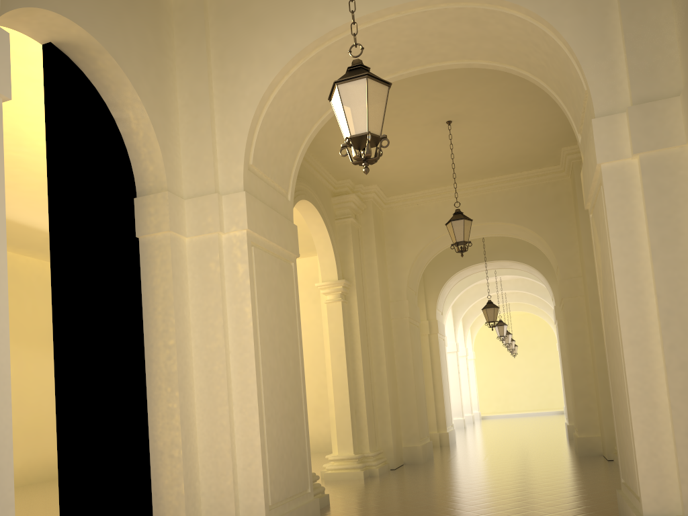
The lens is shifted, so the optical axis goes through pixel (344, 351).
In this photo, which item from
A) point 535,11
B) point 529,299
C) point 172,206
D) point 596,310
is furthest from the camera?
point 529,299

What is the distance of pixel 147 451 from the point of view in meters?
6.18

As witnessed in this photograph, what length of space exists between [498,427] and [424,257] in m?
12.7

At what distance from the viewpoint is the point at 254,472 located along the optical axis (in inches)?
246

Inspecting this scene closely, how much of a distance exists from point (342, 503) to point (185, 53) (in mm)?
6689

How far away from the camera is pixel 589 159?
582cm

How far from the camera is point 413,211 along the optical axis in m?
14.6

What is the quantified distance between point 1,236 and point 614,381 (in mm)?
5523

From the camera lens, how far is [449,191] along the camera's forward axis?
46.7 feet

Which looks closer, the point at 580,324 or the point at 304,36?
the point at 304,36

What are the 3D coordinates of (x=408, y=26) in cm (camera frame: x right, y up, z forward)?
(70, 355, 641)

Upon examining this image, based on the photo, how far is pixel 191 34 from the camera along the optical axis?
22.0 ft

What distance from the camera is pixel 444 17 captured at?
624cm

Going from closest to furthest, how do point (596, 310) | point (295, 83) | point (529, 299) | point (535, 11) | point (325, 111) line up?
1. point (535, 11)
2. point (295, 83)
3. point (325, 111)
4. point (596, 310)
5. point (529, 299)

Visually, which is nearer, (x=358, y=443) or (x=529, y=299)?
(x=358, y=443)

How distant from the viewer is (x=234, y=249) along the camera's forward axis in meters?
6.48

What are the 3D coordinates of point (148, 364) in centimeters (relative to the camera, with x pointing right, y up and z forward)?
(-209, -13, 628)

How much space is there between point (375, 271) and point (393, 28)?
755cm

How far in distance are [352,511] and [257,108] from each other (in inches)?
220

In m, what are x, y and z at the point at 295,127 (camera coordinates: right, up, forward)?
(-0.60, 2.79, 7.34)

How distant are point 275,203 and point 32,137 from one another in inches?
233

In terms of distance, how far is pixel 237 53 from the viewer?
6614 mm

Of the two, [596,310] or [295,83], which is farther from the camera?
[596,310]
